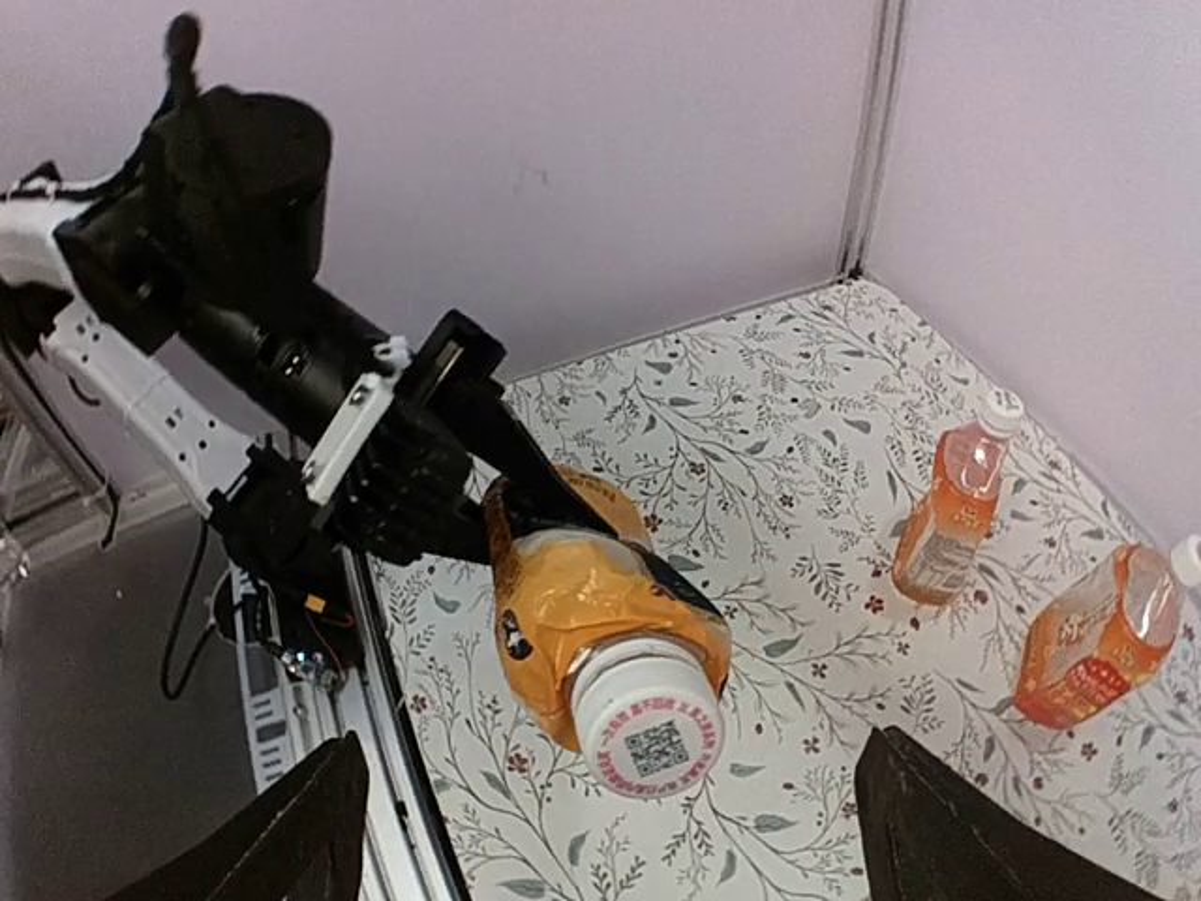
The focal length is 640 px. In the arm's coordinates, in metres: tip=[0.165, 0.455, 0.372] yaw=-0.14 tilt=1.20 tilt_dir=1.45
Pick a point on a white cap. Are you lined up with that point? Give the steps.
White cap: at (644, 702)
Where the gripper would land if lowered vertically: (620, 807)
Gap right in the image ≈ 0.006 m
Gap up in the image ≈ 0.017 m
Image right, in the arm's axes = (cos(yaw), sin(yaw)) = (cos(-0.14), sin(-0.14)) = (0.990, -0.140)
Image up, in the arm's axes = (-sin(yaw), cos(yaw)) = (0.140, 0.990)
Move = gap right · image right + gap up · image up = 0.006 · (0.990, -0.140) + 0.017 · (0.140, 0.990) = (0.008, 0.016) m
Goal = tip + move = (0.165, 0.455) + (0.008, 0.016) = (0.173, 0.471) m
Length of the move = √(0.008² + 0.016²) = 0.018 m
Lined up (within 0.02 m)? 0.018 < 0.02, so yes
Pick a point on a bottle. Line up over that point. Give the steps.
Bottle: at (948, 524)
Where the gripper would land if lowered vertically: (620, 807)
Gap right in the image ≈ 0.225 m
Gap up in the image ≈ 0.204 m
Image right, in the arm's axes = (cos(yaw), sin(yaw)) = (cos(-0.14), sin(-0.14)) = (0.990, -0.140)
Image up, in the arm's axes = (-sin(yaw), cos(yaw)) = (0.140, 0.990)
Move = gap right · image right + gap up · image up = 0.225 · (0.990, -0.140) + 0.204 · (0.140, 0.990) = (0.251, 0.170) m
Goal = tip + move = (0.165, 0.455) + (0.251, 0.170) = (0.416, 0.625) m
Length of the move = √(0.251² + 0.170²) = 0.303 m
Lined up already (within 0.02 m)? 0.303 ≥ 0.02, so no
